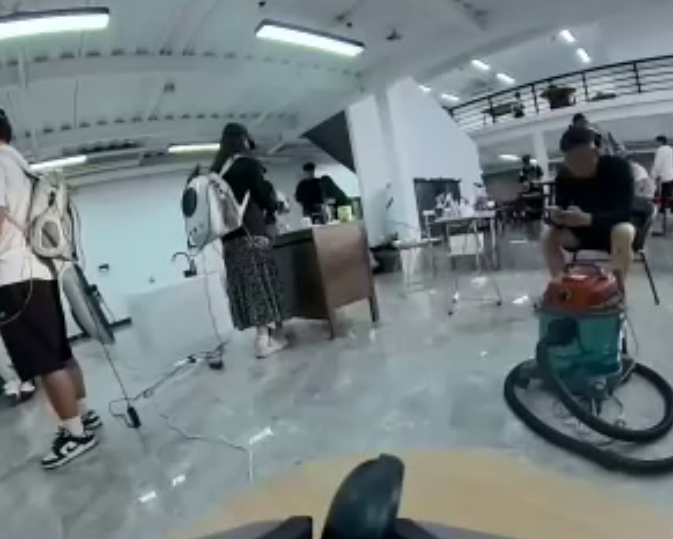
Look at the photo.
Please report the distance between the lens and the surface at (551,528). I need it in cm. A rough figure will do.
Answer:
It's roughly 17 cm from the lens.
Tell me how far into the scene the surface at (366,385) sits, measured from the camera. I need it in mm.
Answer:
The depth is 1507 mm.
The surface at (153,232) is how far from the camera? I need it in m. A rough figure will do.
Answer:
The depth is 5.34 m.
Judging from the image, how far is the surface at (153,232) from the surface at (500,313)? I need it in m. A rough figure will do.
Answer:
Looks like 5.16 m.
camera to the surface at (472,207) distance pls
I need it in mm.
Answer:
It's 2370 mm away.
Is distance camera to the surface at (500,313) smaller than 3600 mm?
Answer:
yes
